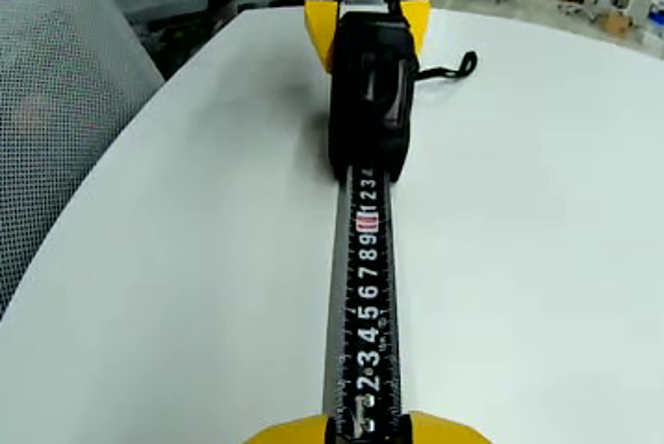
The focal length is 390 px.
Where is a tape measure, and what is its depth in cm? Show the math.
Location: (366, 277)
Edge pixels: (331, 309), (396, 306)
Apparent size = √((396 - 331)² + (309 - 306)²) = 65 px
Real size ≈ 2.6 cm
Depth = focal length × real size / apparent size = 390 × 2.6 / 65 = 15.6 cm
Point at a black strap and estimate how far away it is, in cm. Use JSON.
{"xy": [468, 64], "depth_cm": 34.8}
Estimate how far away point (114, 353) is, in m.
0.14
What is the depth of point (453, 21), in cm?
48.4
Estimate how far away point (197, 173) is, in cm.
22.6
